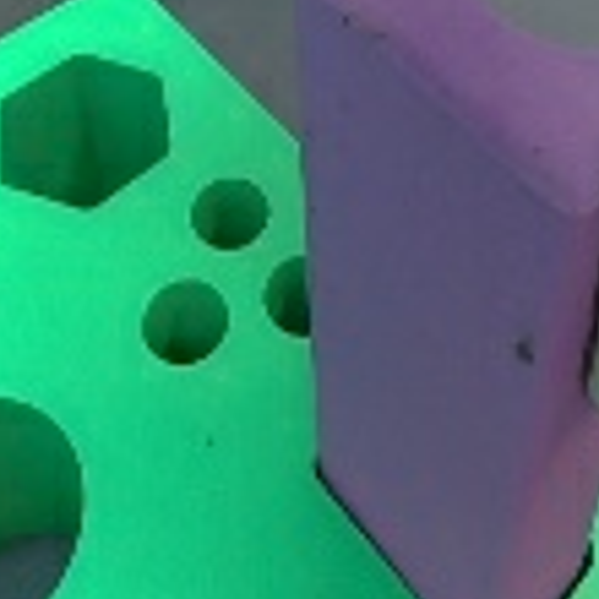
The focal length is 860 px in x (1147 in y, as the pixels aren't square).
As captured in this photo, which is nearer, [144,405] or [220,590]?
[220,590]

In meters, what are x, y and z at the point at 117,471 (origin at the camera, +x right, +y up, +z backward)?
(-0.042, -0.031, -0.209)

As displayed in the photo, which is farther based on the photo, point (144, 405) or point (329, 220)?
point (144, 405)

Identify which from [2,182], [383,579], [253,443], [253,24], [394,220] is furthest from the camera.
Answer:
[253,24]

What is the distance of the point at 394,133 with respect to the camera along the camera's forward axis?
12.9cm

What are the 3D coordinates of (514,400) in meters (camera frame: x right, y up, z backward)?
(0.033, -0.012, -0.129)

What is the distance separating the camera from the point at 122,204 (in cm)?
25.2

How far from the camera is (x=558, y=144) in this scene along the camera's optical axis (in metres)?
0.11

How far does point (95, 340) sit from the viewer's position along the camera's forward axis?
8.95 inches

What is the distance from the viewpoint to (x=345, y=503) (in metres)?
0.20

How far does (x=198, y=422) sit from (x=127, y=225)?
0.178 feet

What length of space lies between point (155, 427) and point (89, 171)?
0.358 ft

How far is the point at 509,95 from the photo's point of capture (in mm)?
115

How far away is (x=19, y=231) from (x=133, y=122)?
0.06m

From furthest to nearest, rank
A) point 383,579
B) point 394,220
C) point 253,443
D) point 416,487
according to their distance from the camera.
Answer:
point 253,443 → point 383,579 → point 416,487 → point 394,220

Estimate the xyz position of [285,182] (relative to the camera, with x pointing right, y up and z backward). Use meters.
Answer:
(-0.003, 0.026, -0.258)

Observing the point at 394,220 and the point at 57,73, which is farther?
the point at 57,73

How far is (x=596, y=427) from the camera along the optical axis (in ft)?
0.48

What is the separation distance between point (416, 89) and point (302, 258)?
126 mm

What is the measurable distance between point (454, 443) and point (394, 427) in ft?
0.06

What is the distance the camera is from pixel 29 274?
23.8 cm

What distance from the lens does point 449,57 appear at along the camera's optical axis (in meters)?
0.12

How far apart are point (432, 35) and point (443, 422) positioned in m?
0.05
